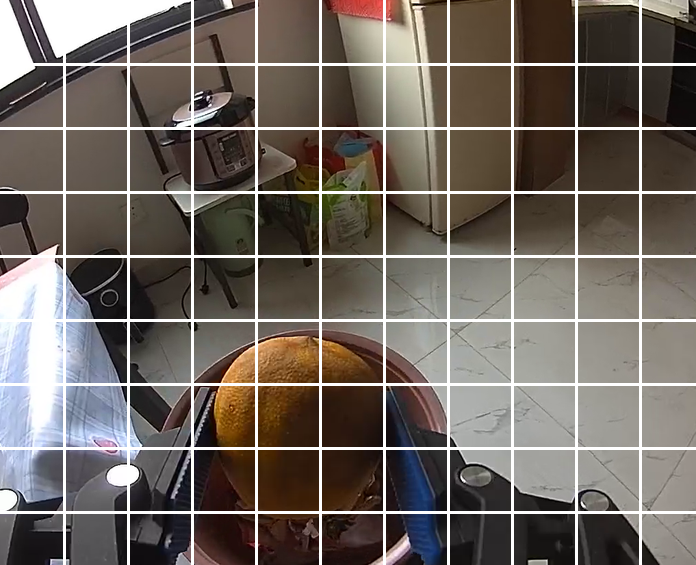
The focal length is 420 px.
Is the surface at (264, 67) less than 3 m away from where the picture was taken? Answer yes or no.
Yes
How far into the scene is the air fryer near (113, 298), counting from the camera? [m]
1.28 m
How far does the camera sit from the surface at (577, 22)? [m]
1.51 m
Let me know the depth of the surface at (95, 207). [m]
1.34 m
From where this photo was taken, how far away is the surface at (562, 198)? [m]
1.69 m
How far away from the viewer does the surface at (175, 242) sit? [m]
1.63 m
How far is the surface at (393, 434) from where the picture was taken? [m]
0.10 m
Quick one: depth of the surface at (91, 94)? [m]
1.12 m
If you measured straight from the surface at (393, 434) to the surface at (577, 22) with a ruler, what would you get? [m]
2.20 m
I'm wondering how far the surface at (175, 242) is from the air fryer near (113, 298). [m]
0.42 m
